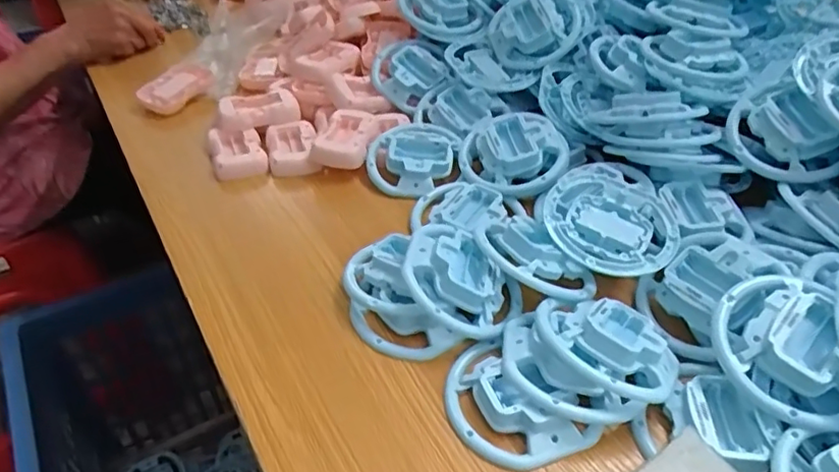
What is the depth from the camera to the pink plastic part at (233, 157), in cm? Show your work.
Opposite edges: (208, 154), (266, 154)
Physical span across the view ≈ 6.0 cm
Span in the image = 266 − 208 = 58 px
Focal length ≈ 600 px
Distance = focal length × physical span ÷ span in the image = 600 × 6.0 ÷ 58 = 62.1 cm
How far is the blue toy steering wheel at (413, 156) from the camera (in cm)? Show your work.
Opposite edges: (365, 160), (454, 159)
Physical span across the view ≈ 9.1 cm
Span in the image = √((454 − 365)² + (160 − 159)²) = 89 px
Distance = focal length × physical span ÷ span in the image = 600 × 9.1 ÷ 89 = 61.3 cm
